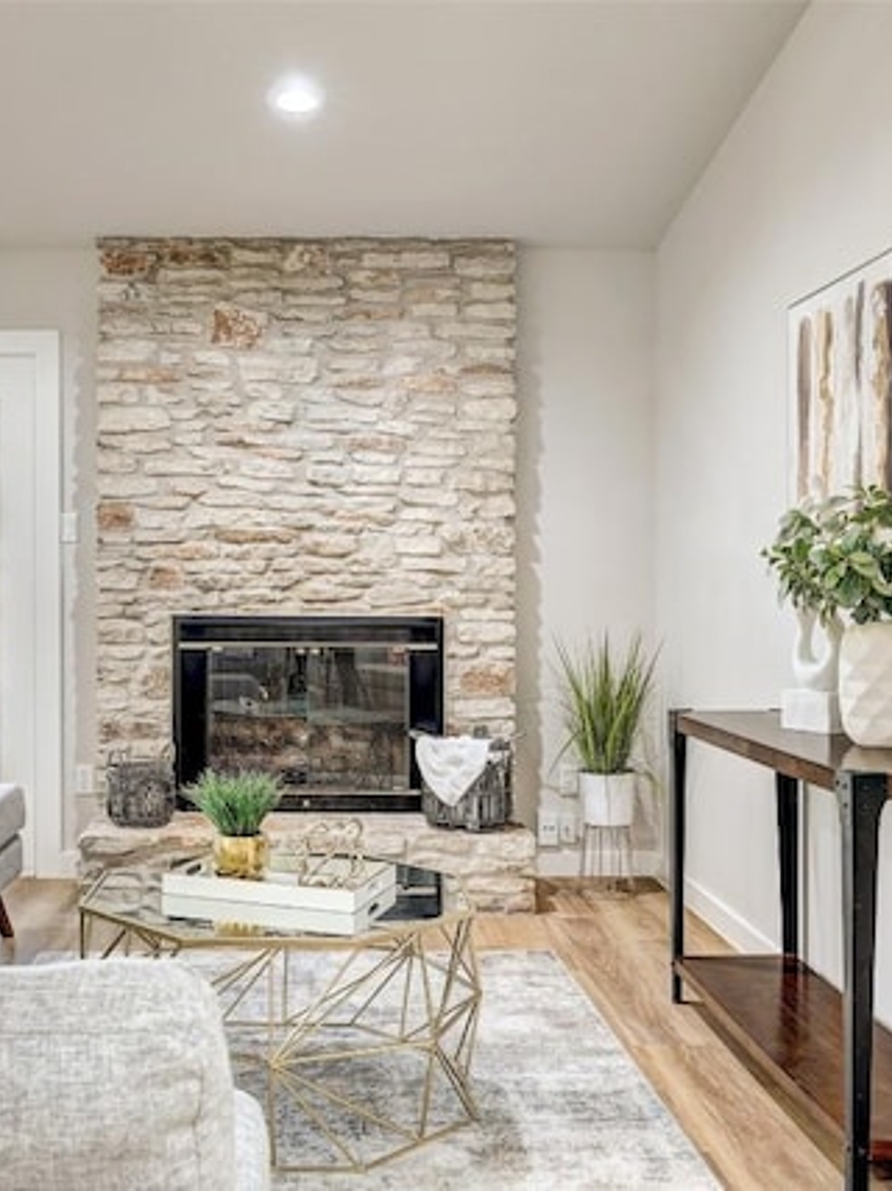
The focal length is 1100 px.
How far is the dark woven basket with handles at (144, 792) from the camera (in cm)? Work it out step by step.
Edge pixels: (127, 749), (127, 828)
True size ≈ 29.9 cm
Apparent size = 828 − 749 = 79 px
Distance = focal length × true size / apparent size = 1100 × 29.9 / 79 = 416.3 cm
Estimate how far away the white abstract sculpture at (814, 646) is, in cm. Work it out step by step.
Edge pixels: (814, 613), (813, 690)
True size ≈ 18.9 cm
Apparent size = √((814 − 813)² + (690 − 613)²) = 77 px
Distance = focal length × true size / apparent size = 1100 × 18.9 / 77 = 270.0 cm
